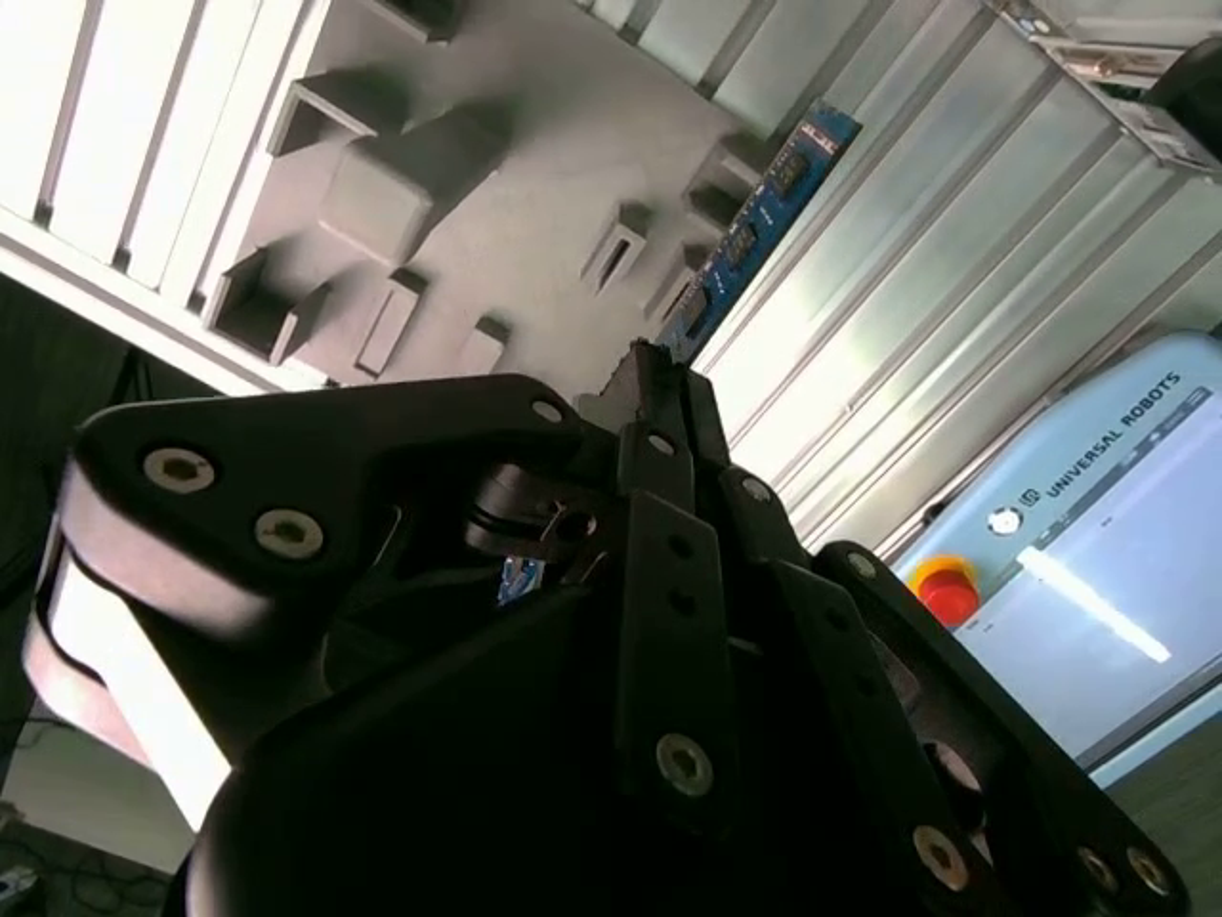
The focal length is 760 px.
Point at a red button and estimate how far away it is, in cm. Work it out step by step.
Location: (948, 593)
Edge pixels: (932, 575), (970, 618)
Size in the image = sqrt((970 - 932)^2 + (618 - 575)^2) = 57 px
Physical size ≈ 3.0 cm
Depth = focal length * physical size / size in the image = 760 * 3.0 / 57 = 40.0 cm
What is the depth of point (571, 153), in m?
0.339
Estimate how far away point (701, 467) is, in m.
0.135
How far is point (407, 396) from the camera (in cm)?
10.3
